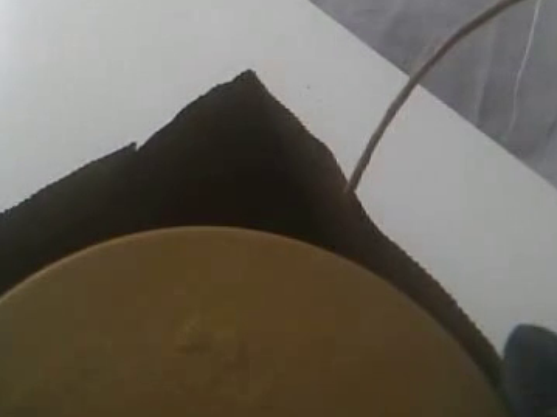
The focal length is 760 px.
Question: How far away from the viewer does the point at <463, 286> sit? Reply in plain English.
Answer: The depth is 54.1 centimeters.

Question: Depth reading at the point at <351, 137>? Reply in plain English.
Answer: About 63.8 centimeters.

Question: Which lies at the greater depth: the point at <401, 206> or the point at <331, 31>? Reply in plain English.
Answer: That's the point at <331, 31>.

Question: Work out how far the point at <391, 101> is from the camera's viewpoint. Reply in plain English.
Answer: Roughly 66.2 centimeters from the viewpoint.

Question: I want to know how far the point at <267, 48> is from the camera. Reply in plain English.
Answer: Somewhere near 71.2 centimeters.

